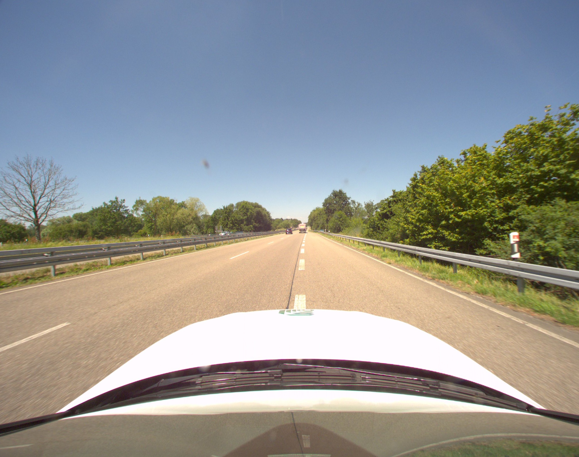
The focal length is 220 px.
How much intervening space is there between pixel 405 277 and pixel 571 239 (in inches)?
156

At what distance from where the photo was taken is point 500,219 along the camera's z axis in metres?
8.08

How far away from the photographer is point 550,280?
399cm

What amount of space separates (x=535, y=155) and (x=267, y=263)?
1027 cm

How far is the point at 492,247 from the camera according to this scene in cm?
721

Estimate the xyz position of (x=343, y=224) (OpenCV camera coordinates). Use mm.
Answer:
(11548, -651, 49623)

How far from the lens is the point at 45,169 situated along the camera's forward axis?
2323 centimetres

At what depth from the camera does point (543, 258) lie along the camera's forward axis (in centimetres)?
605

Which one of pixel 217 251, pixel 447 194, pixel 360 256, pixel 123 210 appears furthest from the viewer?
pixel 123 210

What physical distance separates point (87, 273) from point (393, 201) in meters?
19.1

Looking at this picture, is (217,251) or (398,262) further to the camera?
(217,251)

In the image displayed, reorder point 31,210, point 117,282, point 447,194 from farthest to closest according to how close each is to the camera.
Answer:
1. point 31,210
2. point 447,194
3. point 117,282

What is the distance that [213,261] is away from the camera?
10745 millimetres

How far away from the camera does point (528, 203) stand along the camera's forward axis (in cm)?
785

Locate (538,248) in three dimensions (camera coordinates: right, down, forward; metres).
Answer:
(6.71, 0.57, 5.94)

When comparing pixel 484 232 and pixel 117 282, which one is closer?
pixel 117 282

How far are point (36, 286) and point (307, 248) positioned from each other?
13.7 m

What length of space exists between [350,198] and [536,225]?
181 ft

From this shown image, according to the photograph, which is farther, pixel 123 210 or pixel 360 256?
pixel 123 210

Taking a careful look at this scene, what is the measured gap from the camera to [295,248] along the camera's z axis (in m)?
16.9

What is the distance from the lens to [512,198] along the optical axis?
8585mm

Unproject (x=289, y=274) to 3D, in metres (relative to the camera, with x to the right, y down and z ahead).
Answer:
(-0.14, 1.55, 7.22)

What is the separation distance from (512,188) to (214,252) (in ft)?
51.8
